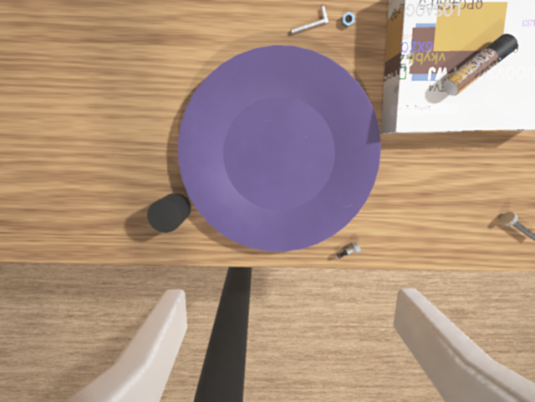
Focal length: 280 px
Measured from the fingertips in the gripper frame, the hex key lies 5cm to the right, 17cm up and 29cm forward.
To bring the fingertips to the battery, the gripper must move 21cm to the right, 12cm up and 23cm forward.
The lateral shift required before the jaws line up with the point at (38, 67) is 27cm to the left.
